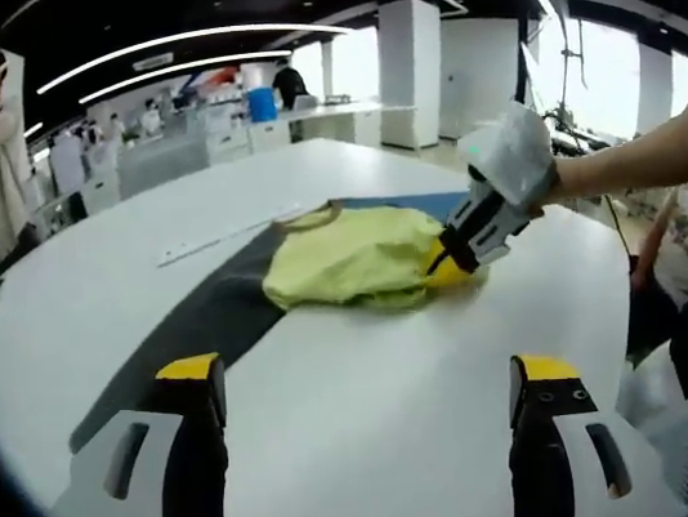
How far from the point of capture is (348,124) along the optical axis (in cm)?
292.6

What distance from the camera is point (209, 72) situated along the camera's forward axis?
4584 millimetres

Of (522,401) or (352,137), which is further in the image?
(352,137)

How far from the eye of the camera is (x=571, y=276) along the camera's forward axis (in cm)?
29.2

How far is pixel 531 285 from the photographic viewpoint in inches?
11.45

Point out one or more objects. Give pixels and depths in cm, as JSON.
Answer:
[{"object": "thin white ruler-like strip", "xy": [219, 240], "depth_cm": 44.1}, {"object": "blue strip", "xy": [441, 204], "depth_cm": 50.2}, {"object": "white table", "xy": [354, 444], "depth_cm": 17.4}, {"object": "long dark template strip", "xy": [193, 325], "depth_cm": 27.9}, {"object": "crumpled yellow garment", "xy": [352, 258], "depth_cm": 31.3}]

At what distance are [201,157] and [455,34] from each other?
501.9 cm

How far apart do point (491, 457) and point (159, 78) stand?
23.098ft

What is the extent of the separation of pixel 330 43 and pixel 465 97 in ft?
10.868

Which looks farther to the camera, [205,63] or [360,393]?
[205,63]

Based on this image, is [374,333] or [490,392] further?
[374,333]

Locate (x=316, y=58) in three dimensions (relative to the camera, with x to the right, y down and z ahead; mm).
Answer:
(-764, -4738, 5252)

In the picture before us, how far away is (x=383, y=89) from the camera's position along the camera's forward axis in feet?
12.652

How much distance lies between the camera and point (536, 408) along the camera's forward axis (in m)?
0.062

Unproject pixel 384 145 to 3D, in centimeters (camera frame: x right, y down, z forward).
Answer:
(65.5, -187.7, 422.8)

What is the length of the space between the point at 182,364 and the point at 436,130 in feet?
15.934

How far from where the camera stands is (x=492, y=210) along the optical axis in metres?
0.243

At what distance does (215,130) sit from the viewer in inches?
80.63
